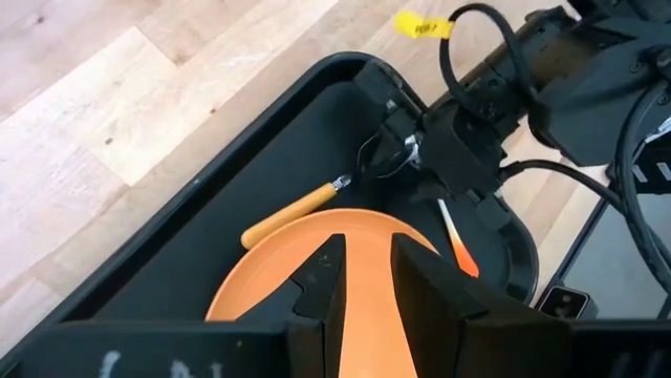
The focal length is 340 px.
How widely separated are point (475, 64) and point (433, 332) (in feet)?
1.325

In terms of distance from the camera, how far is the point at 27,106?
0.823 feet

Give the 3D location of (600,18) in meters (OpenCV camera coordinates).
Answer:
(0.155, -0.103, 0.199)

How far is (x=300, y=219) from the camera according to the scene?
0.290 m

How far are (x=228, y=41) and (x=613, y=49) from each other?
0.281m

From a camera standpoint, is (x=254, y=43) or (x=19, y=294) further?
(x=254, y=43)

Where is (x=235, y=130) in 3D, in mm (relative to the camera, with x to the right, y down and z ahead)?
(-92, -55, 303)

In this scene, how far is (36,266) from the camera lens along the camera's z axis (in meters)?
0.249

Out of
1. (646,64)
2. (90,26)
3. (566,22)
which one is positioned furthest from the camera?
(90,26)

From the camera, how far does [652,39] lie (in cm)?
16.8

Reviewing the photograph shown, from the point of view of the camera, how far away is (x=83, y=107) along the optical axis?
263 mm

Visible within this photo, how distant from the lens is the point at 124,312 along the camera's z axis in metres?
0.265

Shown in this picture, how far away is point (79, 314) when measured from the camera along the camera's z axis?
0.811 ft

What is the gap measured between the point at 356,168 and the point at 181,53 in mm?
188

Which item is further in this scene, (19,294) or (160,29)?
(160,29)

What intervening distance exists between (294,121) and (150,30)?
14.0 centimetres

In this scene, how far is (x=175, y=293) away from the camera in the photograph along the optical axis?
279 millimetres

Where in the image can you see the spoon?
(288, 214)
